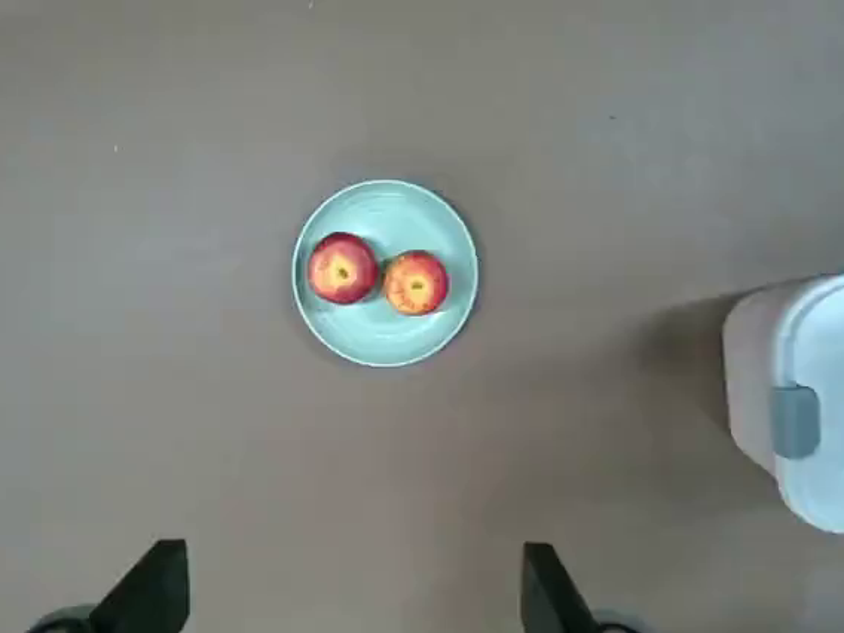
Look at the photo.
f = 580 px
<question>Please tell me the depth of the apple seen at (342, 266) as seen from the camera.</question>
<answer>573 millimeters</answer>
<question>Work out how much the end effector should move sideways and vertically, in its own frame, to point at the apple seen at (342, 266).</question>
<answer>45 millimeters to the left, 94 millimeters up</answer>
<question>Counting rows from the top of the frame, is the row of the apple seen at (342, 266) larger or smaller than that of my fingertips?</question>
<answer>smaller</answer>
